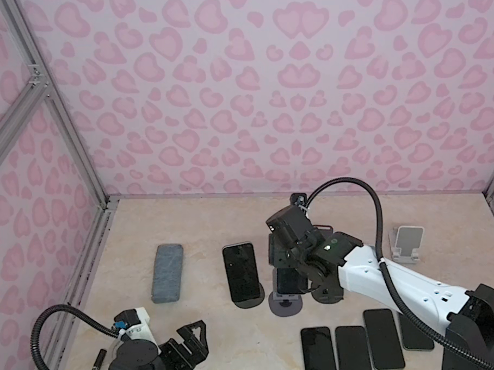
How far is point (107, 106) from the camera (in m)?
1.025
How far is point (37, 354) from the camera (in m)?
0.523
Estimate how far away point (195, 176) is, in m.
1.208
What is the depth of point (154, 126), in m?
1.076
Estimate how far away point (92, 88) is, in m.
0.981
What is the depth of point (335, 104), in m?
1.037
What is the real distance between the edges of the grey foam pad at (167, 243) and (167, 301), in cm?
16.0
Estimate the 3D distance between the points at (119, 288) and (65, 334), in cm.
15.9
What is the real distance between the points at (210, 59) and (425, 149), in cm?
63.4
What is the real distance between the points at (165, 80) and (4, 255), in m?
0.527
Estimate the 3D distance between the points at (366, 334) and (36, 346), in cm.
66.5
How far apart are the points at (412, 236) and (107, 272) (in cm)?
78.7
